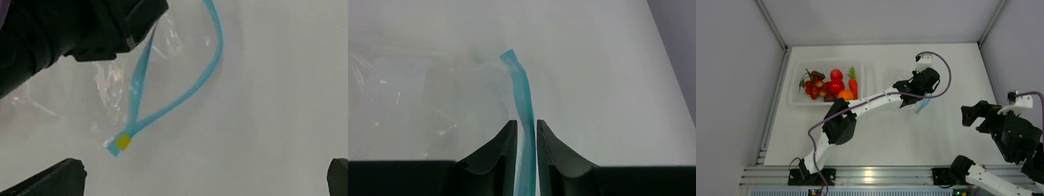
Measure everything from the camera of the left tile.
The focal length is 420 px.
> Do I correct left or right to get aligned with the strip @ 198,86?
left
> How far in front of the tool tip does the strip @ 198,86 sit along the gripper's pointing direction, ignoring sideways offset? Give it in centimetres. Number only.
28.3
